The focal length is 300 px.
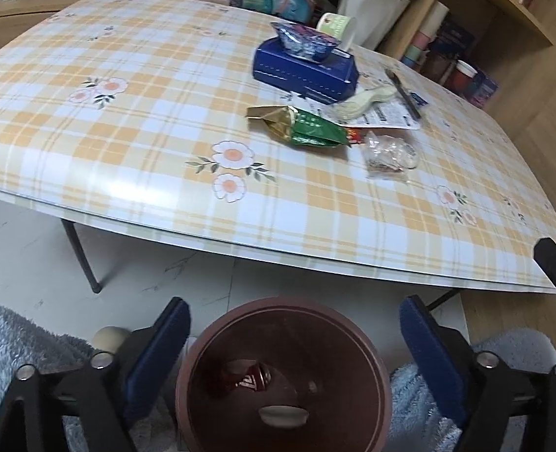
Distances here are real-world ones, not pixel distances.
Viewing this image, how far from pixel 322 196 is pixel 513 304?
0.823 m

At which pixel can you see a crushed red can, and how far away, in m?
(246, 381), 0.487 m

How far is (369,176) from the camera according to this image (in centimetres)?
30.7

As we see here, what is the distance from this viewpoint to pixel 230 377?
48.1 cm

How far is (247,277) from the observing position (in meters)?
0.748

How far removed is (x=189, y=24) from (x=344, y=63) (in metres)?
0.283

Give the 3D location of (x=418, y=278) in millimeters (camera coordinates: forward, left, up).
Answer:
(280, -142, -55)

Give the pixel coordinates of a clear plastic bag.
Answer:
(386,155)

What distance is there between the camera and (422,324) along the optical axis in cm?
8.9

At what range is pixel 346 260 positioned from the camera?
255 mm

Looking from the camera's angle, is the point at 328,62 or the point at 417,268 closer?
the point at 417,268

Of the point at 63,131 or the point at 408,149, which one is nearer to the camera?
the point at 63,131

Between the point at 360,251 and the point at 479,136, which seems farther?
the point at 479,136

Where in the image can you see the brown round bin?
(192, 400)

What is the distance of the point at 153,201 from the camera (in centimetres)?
22.3

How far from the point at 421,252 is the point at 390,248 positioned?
40 mm

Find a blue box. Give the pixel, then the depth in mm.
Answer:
(310, 74), 325 mm

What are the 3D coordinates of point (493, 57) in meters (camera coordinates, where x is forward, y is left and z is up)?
(0.724, -0.744, 0.584)

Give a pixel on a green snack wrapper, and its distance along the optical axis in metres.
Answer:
(310, 128), 0.286 metres

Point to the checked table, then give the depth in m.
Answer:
(99, 126), 0.237 m

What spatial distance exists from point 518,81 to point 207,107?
939mm

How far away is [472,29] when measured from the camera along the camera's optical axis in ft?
2.496

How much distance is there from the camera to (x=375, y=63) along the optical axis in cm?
56.7
